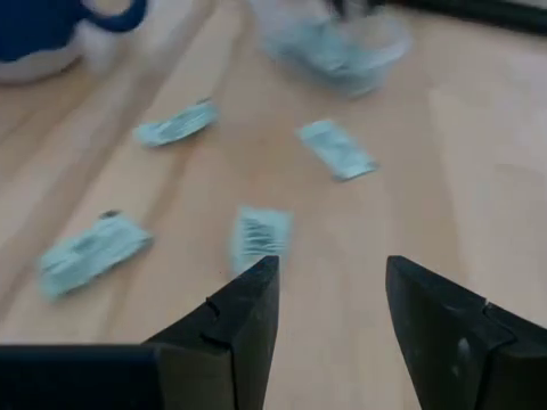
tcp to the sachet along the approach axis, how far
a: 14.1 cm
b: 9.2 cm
b
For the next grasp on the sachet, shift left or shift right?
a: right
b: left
b
